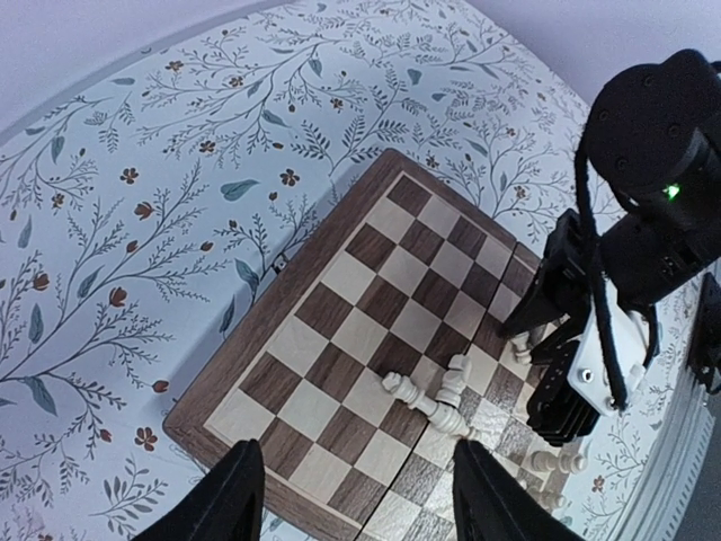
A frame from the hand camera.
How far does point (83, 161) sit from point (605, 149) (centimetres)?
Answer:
Roughly 38.0 cm in a straight line.
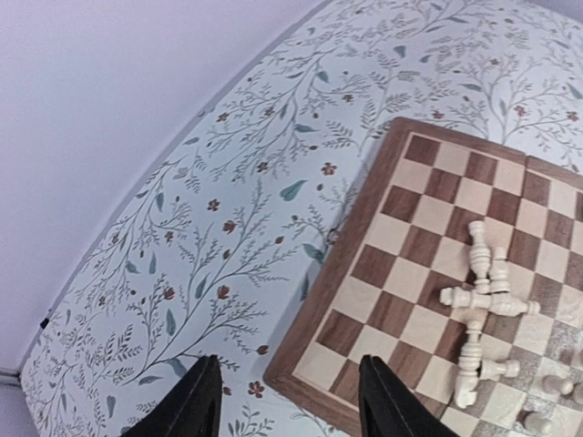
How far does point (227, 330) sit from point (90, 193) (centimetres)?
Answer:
Roughly 30.3 cm in a straight line.
